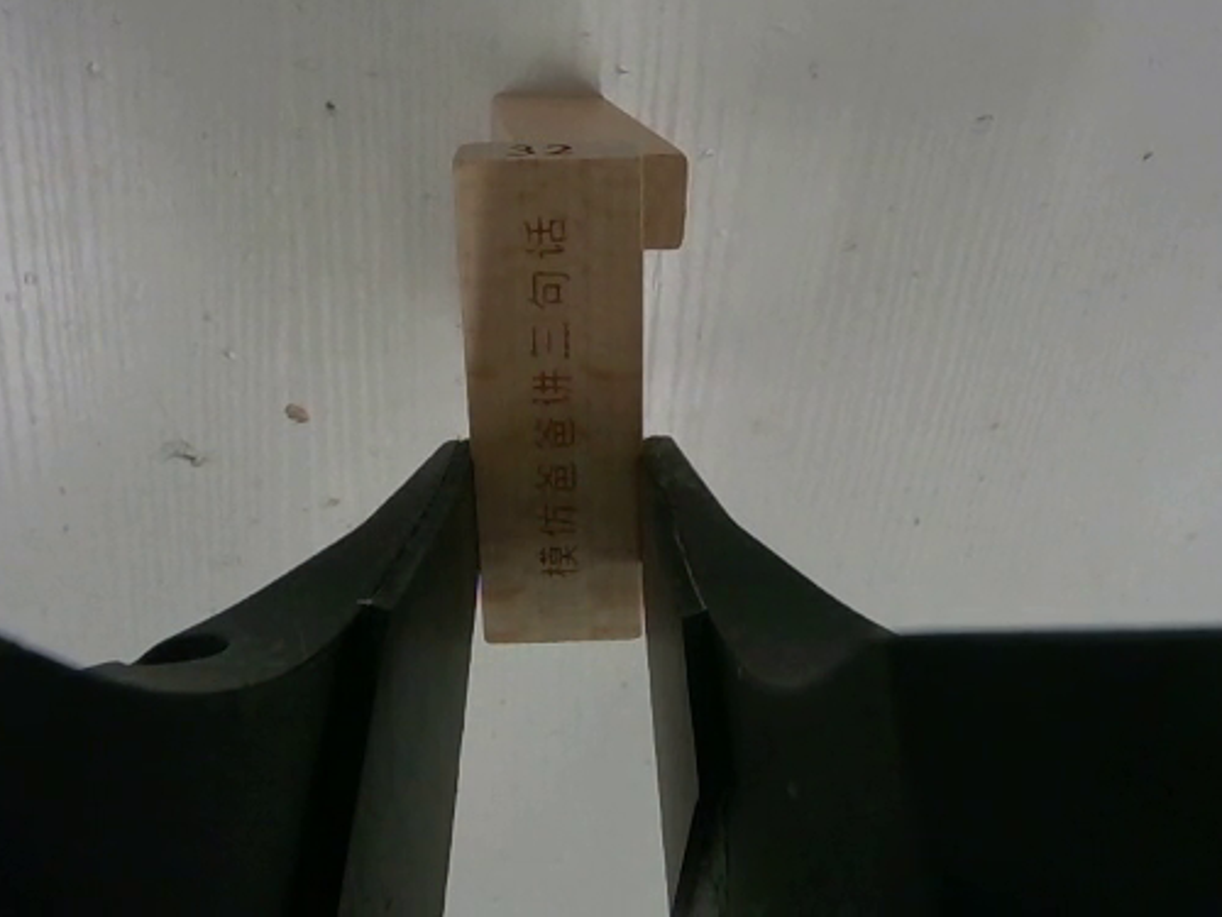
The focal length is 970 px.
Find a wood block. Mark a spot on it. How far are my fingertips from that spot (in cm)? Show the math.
Where the fingertips would meet: at (562, 462), depth ≈ 14.9 cm
Wood block: at (546, 209), depth ≈ 13.0 cm
Ahead = object depth - fingertip depth = 13.0 - 14.9 = -1.9 cm
Right of the fingertips ≈ -0.2 cm
Down from the fingertips ≈ -3.6 cm
Distance = sqrt(ahead^2 + right^2 + down^2) = sqrt((-1.9)^2 + (-0.2)^2 + (-3.6)^2) = 4.1 cm
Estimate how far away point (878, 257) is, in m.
0.233
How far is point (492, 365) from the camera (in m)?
0.135
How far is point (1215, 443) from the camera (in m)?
0.268
